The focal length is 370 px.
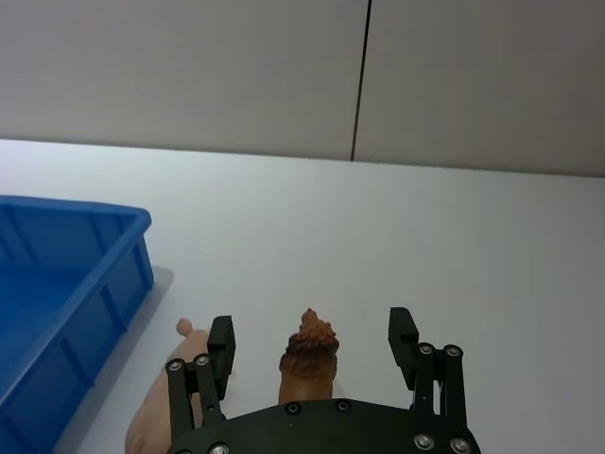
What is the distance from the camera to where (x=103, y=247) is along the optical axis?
322 mm

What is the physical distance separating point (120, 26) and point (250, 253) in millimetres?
344

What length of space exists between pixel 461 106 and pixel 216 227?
1.160 ft

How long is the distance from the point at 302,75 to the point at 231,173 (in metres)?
0.16

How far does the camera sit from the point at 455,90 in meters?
0.48

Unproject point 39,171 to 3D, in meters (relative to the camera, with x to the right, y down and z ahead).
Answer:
(-0.348, -0.074, 0.490)

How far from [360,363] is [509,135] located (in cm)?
39.7

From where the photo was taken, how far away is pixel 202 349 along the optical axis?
0.757ft

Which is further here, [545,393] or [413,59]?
[413,59]

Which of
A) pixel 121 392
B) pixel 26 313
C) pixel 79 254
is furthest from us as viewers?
pixel 79 254

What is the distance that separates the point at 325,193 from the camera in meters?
0.47

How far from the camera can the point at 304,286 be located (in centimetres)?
34.6

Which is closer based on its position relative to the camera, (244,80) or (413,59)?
(413,59)

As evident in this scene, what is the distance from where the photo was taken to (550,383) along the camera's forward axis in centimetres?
27.5

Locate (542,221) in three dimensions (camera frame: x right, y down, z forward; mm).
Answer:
(290, -7, 444)

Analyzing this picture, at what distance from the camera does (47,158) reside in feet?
1.70

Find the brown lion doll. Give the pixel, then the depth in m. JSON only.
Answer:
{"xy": [306, 356], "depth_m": 0.209}

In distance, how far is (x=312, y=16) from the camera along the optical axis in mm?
445
